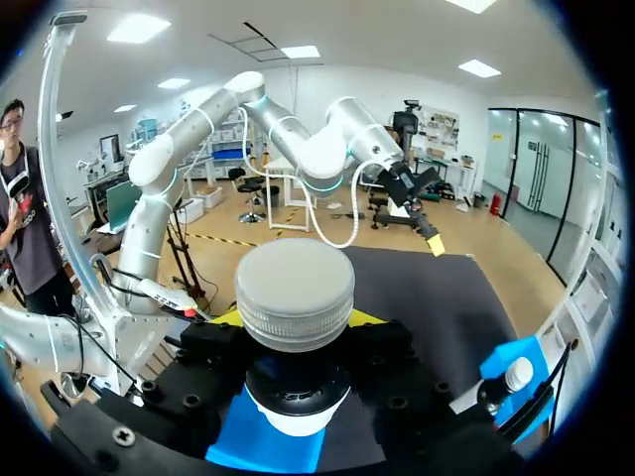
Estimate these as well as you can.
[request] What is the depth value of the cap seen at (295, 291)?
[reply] 0.074 m
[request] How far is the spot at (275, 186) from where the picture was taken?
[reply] 2.862 m
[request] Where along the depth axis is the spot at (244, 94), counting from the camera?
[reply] 0.499 m
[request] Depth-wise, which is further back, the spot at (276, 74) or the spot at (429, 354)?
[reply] the spot at (276, 74)
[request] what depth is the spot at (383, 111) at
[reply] 3.442 m
